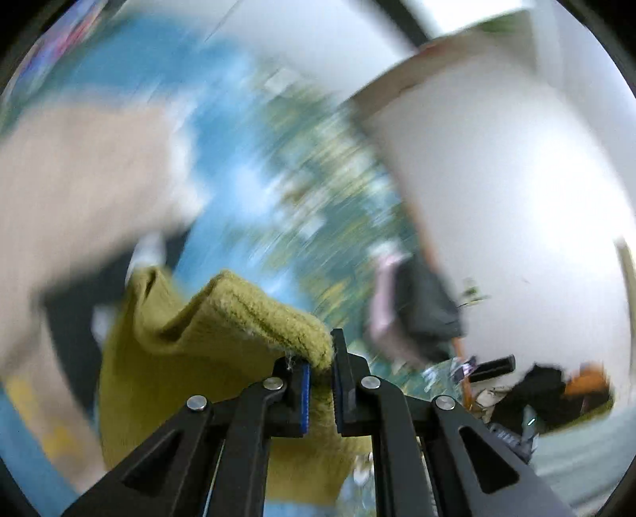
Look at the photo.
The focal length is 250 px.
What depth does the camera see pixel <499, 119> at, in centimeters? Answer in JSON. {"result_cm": 103.8}
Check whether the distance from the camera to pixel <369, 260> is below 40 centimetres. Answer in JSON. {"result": false}
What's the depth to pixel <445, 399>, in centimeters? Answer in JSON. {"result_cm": 6.4}
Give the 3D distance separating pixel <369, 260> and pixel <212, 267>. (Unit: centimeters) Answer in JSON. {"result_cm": 35.5}
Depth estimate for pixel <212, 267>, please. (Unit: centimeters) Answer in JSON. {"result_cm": 30.5}
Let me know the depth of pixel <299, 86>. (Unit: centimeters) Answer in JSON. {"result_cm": 62.1}
